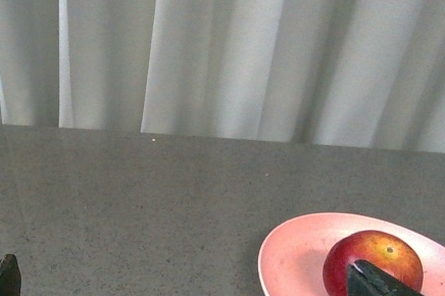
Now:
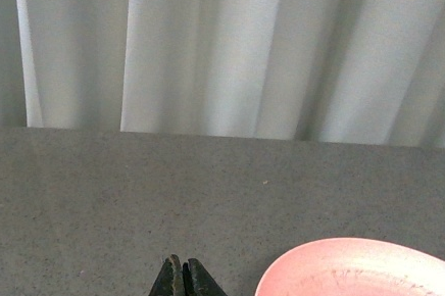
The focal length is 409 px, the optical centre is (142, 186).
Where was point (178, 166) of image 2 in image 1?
[192, 161]
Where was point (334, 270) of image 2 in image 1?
[323, 239]
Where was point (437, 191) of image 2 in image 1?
[412, 184]
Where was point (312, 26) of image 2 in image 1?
[307, 44]
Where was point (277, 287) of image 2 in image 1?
[277, 248]
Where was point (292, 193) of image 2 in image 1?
[290, 183]
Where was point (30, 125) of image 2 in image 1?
[61, 126]
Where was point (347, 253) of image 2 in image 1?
[334, 226]
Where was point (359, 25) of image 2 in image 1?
[347, 44]
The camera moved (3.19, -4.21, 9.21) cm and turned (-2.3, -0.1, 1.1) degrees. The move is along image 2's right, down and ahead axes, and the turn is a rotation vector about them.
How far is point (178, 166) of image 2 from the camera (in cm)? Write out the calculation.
Match in image 1: (192, 161)
Lens distortion: small
Corrected for the turn = (192, 161) rotated by (2.3, 0.1, -1.1) degrees = (192, 143)
Disparity in y = 143 - 166 = -23 px
Pixels from centre = 143 - 186 = -43 px
Depth = (focal length * move down - pixels from centre * move ahead) / disparity = (409 * (-4.21) - (-43) * 9.21) / (-23) = (-1721.89 - (-396.03)) / (-23) = -1325.86 / (-23) = 57.6 cm
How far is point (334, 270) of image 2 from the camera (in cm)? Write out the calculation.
Match in image 1: (323, 239)
Lens distortion: small
Corrected for the turn = (323, 239) rotated by (2.3, 0.1, -1.1) degrees = (324, 219)
Disparity in y = 219 - 270 = -51 px
Pixels from centre = 219 - 186 = 33 px
Depth = (focal length * move down - pixels from centre * move ahead) / disparity = (409 * (-4.21) - 33 * 9.21) / (-51) = (-1721.89 - 303.93) / (-51) = -2025.82 / (-51) = 39.7 cm
